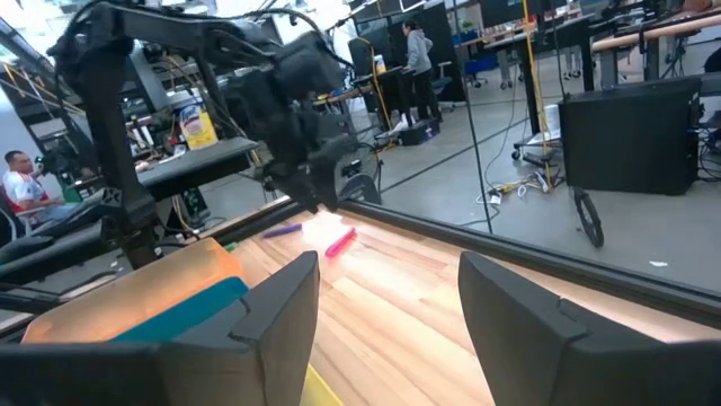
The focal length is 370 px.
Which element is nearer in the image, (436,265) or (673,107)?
(436,265)

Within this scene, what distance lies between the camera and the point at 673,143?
174.6 centimetres

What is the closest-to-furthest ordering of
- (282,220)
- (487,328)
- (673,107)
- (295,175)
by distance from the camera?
(487,328) < (295,175) < (282,220) < (673,107)

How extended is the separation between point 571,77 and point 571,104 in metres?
1.472

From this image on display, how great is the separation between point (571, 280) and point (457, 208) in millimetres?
2193

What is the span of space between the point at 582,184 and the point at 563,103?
48.5cm

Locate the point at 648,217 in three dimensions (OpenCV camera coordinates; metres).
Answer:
(1.374, 0.056, 1.698)

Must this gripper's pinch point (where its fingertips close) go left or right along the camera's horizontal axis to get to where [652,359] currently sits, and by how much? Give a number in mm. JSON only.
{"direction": "right", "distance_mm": 27}

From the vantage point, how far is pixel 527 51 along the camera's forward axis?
2691 millimetres

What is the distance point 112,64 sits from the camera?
53.3 centimetres

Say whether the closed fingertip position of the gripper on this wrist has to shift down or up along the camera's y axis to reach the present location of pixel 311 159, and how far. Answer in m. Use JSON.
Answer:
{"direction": "up", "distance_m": 0.075}

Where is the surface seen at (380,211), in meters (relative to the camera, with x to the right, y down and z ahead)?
(0.041, 0.011, 0.643)

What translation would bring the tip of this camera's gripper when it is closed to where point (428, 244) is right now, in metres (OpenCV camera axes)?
(0.090, 0.036, 0.401)

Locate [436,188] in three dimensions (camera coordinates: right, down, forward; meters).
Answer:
(0.643, -0.131, 2.949)

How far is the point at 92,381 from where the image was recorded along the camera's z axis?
0.035m

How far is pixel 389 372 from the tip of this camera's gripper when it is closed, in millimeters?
249

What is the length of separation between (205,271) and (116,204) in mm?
189

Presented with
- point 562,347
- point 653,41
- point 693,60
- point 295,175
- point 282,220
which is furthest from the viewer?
point 693,60

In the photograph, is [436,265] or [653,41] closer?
[436,265]

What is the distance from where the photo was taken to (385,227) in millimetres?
608

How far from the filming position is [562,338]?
0.061m

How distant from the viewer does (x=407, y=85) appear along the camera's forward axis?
4.397 meters

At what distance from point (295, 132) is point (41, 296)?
20.72 inches

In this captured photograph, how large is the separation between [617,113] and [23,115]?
4882 mm

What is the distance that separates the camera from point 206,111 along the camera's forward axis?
4.395 ft

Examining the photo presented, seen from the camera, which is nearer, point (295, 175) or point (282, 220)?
point (295, 175)

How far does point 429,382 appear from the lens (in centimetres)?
29.8
